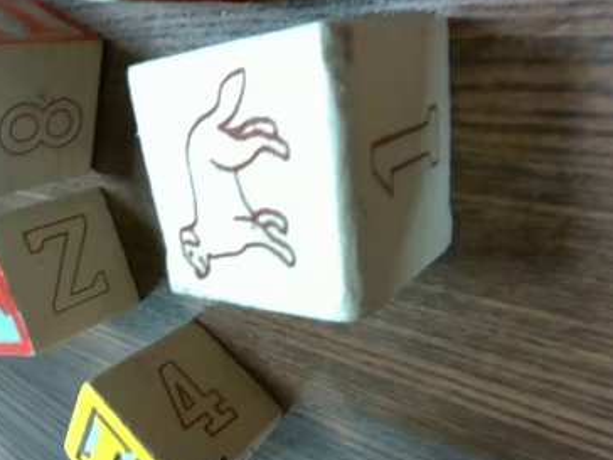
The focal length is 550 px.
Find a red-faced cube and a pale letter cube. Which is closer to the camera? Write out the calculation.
Red-faced cube: at (32, 262), depth ~ 11.4 cm
Pale letter cube: at (293, 118), depth ~ 5.4 cm
Compare the depths: 5.4 < 11.4
Closer: pale letter cube
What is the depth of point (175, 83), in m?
0.062
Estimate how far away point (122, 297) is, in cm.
12.9
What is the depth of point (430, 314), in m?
0.084
